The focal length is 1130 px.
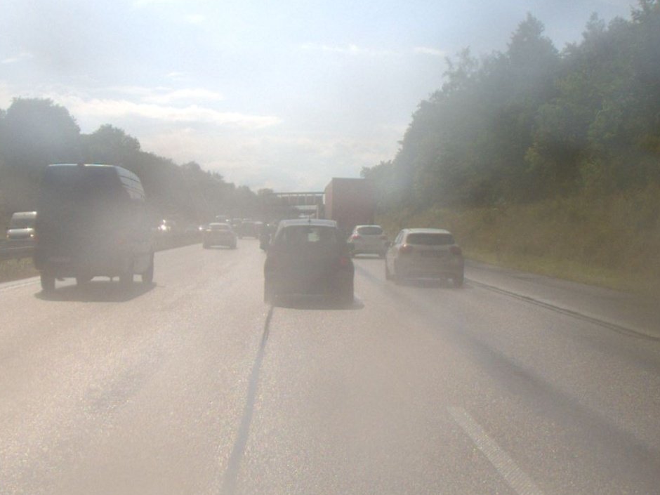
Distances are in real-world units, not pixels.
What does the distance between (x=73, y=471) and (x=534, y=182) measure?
73.3 metres

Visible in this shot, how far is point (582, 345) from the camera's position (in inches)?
577

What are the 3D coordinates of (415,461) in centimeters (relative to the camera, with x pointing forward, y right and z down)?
(739, 55, 132)

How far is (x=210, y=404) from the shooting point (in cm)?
952

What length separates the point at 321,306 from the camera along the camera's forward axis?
2051 cm

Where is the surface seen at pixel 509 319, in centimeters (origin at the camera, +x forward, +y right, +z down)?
(1849, 291, 111)

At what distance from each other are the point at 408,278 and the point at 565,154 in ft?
144

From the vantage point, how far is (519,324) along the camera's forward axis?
58.0ft

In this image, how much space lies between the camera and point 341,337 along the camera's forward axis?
1517 centimetres

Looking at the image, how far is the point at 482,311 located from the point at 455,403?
33.7ft

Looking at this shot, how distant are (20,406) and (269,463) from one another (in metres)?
3.01

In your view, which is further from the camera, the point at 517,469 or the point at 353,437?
the point at 353,437

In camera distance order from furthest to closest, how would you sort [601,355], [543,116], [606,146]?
1. [543,116]
2. [606,146]
3. [601,355]

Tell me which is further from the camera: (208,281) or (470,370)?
(208,281)

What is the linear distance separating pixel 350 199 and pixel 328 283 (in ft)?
153

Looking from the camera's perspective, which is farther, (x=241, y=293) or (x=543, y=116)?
(x=543, y=116)

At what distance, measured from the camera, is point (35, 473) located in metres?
6.86

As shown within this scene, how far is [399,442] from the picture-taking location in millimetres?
8032

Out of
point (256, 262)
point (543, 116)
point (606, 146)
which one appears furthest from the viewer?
point (543, 116)

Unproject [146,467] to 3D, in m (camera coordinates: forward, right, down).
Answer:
(7.05, -1.14, 1.30)

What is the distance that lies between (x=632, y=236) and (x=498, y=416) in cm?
3413

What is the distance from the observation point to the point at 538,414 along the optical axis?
9144 millimetres

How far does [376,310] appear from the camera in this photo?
19719 mm
